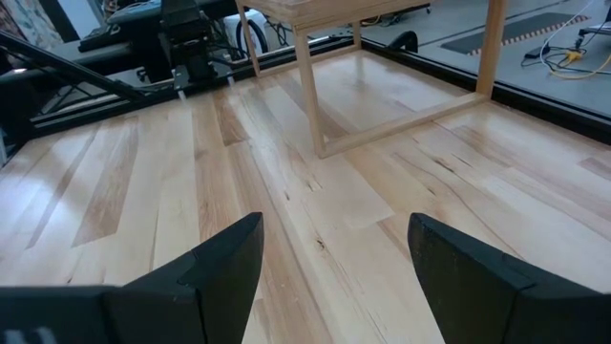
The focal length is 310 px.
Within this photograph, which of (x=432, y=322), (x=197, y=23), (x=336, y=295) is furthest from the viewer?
(x=197, y=23)

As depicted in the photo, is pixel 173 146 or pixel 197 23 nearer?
pixel 173 146

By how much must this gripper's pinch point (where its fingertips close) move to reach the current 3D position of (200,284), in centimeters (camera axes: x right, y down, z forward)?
(-3.2, 0.3, -4.9)

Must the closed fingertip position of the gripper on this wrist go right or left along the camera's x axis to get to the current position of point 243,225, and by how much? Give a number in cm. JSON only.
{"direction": "left", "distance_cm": 3.0}

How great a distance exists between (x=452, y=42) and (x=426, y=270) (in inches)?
157.36

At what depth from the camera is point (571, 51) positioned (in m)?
2.857

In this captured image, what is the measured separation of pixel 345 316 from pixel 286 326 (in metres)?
0.041

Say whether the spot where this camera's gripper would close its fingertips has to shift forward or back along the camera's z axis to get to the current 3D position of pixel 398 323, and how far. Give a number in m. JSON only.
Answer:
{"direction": "forward", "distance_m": 0.092}

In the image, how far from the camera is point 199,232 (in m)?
0.309

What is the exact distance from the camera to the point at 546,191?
0.885 feet

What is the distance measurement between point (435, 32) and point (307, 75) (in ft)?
13.703

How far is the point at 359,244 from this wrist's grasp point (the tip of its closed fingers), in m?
0.160

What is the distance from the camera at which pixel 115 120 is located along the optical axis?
2.050 ft

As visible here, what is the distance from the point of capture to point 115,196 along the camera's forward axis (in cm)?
39.2

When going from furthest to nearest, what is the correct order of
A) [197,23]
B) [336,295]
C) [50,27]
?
[50,27] > [197,23] > [336,295]

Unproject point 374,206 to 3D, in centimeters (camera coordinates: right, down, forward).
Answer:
(6.4, 3.0, 29.4)

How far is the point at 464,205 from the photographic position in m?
0.273

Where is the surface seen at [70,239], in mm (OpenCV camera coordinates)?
(-261, 70, 335)

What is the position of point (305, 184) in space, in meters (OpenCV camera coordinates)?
(-0.002, 0.011, 0.341)

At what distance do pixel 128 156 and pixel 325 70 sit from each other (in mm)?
408

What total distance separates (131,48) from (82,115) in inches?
18.46

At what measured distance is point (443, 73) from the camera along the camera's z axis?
0.504m

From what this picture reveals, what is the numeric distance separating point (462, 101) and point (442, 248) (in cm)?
39.8

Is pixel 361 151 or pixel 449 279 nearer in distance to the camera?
pixel 449 279

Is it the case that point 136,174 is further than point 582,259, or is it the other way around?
point 136,174

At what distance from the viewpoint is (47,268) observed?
30.5cm

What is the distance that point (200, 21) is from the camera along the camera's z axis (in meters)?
0.623
